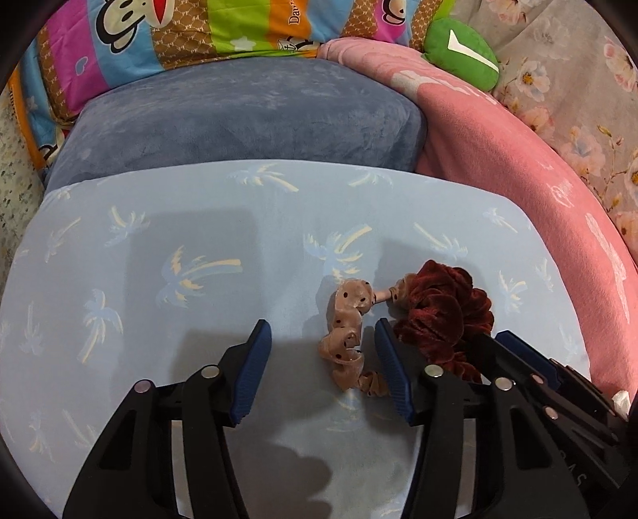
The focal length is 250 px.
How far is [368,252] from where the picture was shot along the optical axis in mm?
163

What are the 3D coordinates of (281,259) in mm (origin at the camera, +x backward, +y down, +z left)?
(-149, -1, 26)

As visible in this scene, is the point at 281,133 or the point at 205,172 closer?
the point at 205,172

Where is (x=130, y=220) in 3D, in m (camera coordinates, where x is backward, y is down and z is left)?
(-0.145, -0.032, 0.151)

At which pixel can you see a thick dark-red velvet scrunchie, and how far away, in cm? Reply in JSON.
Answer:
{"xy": [439, 315], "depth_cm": 10.6}

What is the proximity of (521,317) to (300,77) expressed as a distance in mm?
548

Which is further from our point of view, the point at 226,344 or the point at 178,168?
the point at 178,168

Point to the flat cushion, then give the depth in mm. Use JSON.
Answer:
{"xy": [168, 248], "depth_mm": 139}

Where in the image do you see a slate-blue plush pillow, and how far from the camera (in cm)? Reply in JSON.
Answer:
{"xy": [239, 120], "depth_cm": 27.3}

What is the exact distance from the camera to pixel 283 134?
0.311 meters

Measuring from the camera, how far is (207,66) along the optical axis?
395 millimetres

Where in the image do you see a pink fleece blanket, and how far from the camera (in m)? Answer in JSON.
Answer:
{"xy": [518, 160], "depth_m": 0.293}

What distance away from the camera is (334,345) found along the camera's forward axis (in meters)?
0.111

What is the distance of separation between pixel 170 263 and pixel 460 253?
8.55 inches

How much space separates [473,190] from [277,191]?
23.0 cm

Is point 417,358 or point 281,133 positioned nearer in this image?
point 417,358

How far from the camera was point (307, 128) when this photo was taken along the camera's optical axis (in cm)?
32.8

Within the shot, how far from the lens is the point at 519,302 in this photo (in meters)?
0.169

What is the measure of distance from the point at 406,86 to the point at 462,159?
0.208m

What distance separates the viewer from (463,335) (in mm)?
115

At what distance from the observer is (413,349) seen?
9.0 cm
